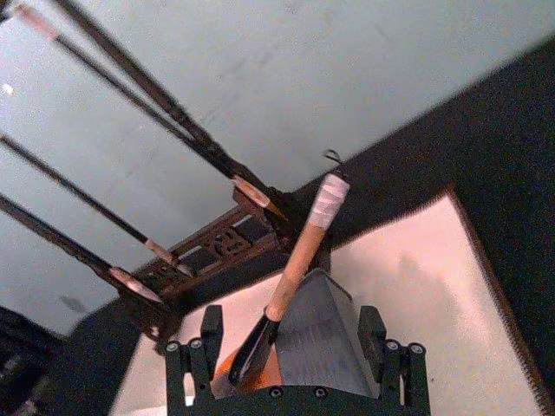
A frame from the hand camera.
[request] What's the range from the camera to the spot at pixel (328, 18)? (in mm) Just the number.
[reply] 350
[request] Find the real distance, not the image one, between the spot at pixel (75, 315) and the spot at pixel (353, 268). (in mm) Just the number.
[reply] 836
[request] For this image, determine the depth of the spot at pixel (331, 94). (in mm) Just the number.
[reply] 404
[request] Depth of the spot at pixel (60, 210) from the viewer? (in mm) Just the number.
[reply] 604
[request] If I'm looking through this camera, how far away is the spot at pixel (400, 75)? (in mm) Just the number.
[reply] 380
